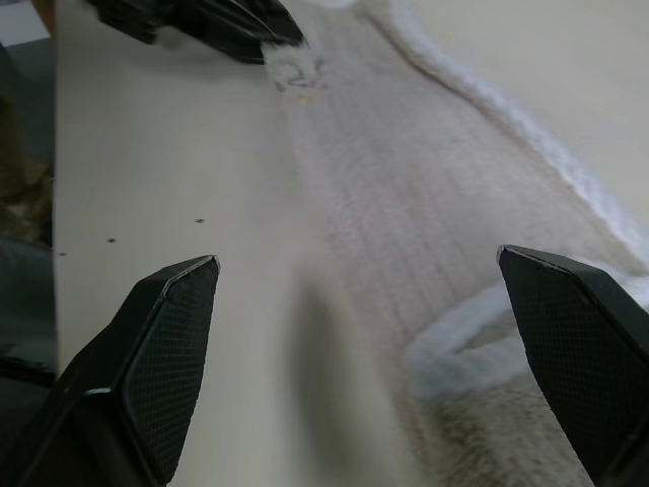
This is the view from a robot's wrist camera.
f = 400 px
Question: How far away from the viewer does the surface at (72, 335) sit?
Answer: 5.4 inches.

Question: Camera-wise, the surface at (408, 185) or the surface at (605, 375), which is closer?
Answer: The surface at (605, 375).

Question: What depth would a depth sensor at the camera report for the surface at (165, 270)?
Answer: 3.2 inches.

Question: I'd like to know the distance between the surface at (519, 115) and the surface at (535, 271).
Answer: 5.5 inches.

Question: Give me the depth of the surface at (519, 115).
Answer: 7.7 inches.

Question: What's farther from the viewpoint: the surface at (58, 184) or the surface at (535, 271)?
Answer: The surface at (58, 184).

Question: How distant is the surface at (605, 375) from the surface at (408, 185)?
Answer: 4.5 inches.

